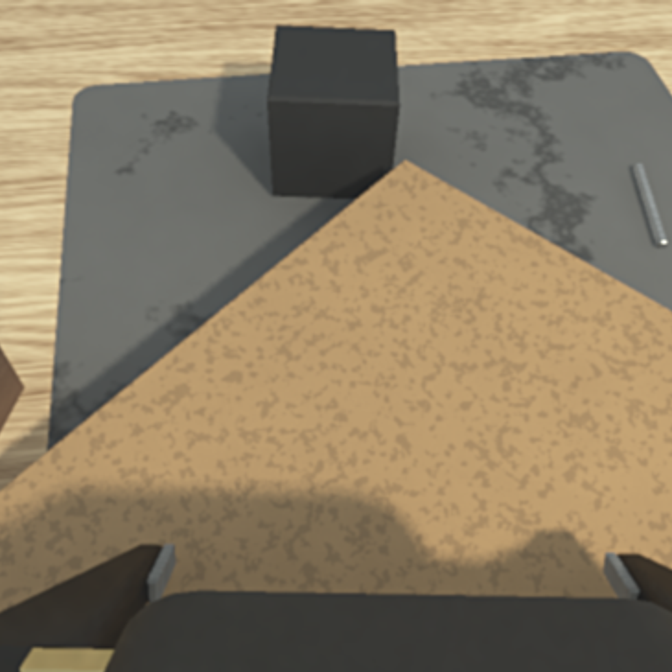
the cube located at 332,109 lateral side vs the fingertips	left
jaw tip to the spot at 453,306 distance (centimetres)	9
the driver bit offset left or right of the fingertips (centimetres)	right 12
